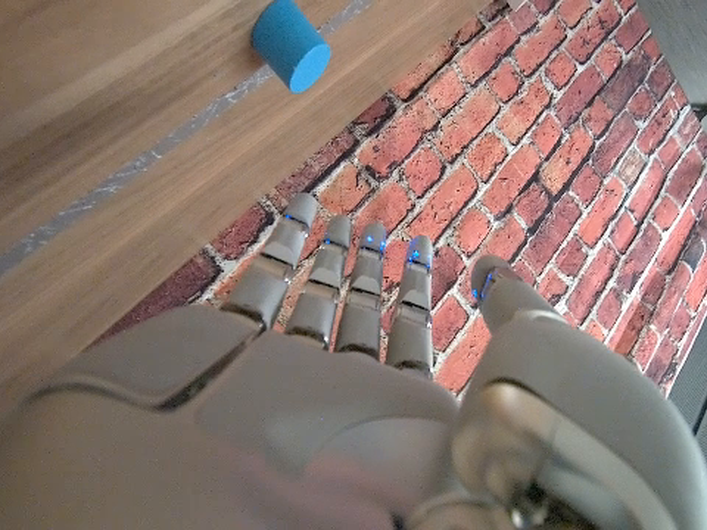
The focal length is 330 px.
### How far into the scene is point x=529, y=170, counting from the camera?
62.8 centimeters

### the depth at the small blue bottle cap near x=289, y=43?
21.7 centimeters

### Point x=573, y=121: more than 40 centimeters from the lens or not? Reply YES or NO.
YES

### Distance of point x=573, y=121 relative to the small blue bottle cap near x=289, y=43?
72.0 centimeters

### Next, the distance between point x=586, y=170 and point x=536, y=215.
18.4 centimeters

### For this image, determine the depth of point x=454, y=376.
54.1 centimeters

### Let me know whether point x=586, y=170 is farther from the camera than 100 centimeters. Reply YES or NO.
NO

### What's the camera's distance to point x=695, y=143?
79.9 centimeters

